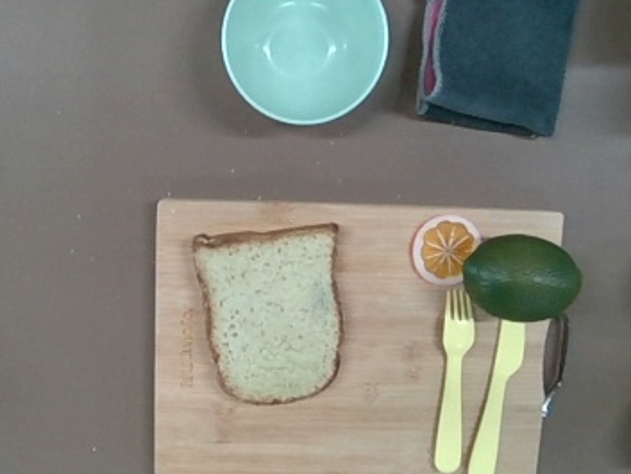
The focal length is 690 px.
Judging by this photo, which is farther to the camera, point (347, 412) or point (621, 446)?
point (621, 446)

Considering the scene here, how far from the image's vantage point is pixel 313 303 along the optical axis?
55.0cm

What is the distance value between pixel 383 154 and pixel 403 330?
0.14m

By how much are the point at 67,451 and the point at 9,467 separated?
5.2 cm

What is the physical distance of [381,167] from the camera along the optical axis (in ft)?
1.89

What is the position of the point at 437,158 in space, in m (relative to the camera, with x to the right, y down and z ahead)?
(0.098, -0.064, 0.579)

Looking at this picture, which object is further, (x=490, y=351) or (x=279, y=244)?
(x=490, y=351)

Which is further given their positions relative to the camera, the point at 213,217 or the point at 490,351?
the point at 490,351

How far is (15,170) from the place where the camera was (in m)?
0.54

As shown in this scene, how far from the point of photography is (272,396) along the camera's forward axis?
559mm

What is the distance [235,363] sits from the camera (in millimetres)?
552

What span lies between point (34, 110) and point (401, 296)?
1.089ft

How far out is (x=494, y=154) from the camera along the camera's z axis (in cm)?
58.4

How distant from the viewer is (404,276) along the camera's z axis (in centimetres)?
57.5

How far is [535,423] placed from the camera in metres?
0.61

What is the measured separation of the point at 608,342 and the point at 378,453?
220mm

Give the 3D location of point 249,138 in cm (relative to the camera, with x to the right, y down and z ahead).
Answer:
(-5.4, -7.9, 55.8)

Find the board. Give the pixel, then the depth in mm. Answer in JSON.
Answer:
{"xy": [202, 435], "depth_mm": 574}
